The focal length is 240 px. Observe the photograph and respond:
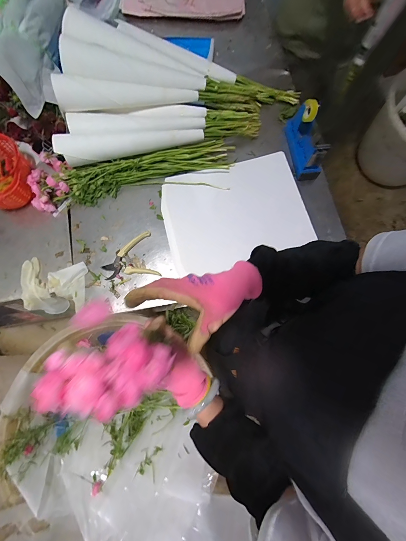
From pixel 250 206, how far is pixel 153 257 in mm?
336

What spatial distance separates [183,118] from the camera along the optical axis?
2.433ft

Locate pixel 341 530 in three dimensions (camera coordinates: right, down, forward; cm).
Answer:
(9.9, 18.8, 17.0)

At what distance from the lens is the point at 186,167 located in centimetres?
72.8

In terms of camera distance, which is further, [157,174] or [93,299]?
[157,174]

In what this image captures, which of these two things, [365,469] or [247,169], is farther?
[247,169]

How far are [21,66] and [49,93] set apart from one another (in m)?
0.122

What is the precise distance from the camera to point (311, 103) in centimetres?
65.5

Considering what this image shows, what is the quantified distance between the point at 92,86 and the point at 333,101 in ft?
3.255

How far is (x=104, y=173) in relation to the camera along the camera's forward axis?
69.9 centimetres

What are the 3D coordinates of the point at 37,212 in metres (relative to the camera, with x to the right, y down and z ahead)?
(-0.502, -0.177, 0.718)

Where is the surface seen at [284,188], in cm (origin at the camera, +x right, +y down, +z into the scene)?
(24.8, -25.0, 71.9)

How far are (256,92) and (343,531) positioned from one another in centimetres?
99.9

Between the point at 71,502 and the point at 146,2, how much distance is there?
1.790 meters

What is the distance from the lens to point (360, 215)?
5.448 ft

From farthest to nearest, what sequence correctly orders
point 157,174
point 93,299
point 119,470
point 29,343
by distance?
point 29,343 → point 119,470 → point 157,174 → point 93,299

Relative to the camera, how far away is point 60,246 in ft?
2.306

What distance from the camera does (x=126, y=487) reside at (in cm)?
79.0

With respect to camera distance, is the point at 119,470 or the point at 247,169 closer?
the point at 247,169

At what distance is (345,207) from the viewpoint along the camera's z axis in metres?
1.656

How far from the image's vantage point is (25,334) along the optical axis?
1.416m

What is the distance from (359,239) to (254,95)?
116.0 centimetres

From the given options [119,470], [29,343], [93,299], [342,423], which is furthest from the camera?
[29,343]
